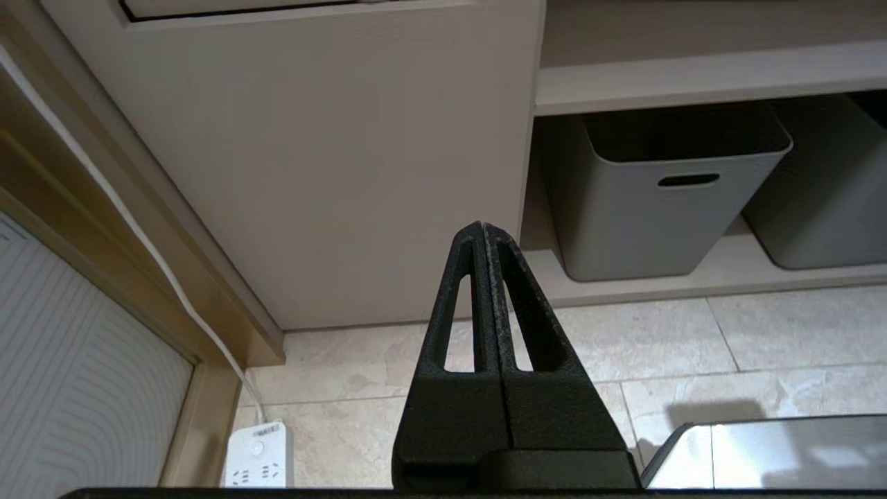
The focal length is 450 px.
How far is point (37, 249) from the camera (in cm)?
43.8
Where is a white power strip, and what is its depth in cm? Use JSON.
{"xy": [260, 444], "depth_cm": 68.9}
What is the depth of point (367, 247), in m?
0.64
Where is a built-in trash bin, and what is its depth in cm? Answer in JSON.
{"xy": [657, 172], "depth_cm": 58.7}
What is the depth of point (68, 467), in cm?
45.5
